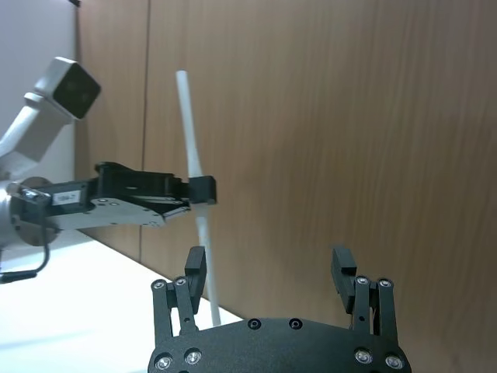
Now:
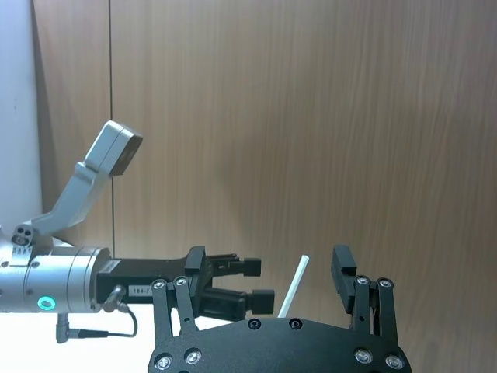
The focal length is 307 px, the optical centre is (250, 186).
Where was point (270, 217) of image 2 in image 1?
[299, 222]
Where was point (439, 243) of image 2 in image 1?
[477, 256]
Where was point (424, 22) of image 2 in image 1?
[468, 28]
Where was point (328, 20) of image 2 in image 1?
[366, 27]
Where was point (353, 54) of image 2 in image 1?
[391, 61]
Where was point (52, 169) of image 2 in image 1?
[86, 168]
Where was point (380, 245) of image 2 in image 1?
[413, 256]
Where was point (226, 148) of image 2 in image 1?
[257, 152]
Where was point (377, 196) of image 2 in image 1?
[412, 205]
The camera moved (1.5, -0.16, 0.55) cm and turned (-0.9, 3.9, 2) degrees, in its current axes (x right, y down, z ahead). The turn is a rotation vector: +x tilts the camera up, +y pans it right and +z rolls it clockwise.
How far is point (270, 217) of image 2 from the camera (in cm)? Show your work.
Match in image 1: (299, 222)
Lens distortion: small
Corrected for the turn = (299, 222) rotated by (0.9, -3.9, -2) degrees = (279, 215)
Shift in x = 279 − 270 = 9 px, too small to triangulate
Depth ≈ 47.6 cm
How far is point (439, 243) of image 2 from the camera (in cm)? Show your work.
Match in image 1: (477, 256)
Lens distortion: small
Corrected for the turn = (477, 256) rotated by (0.9, -3.9, -2) degrees = (448, 241)
Shift in x = 448 − 439 = 9 px, too small to triangulate
Depth ≈ 35.2 cm
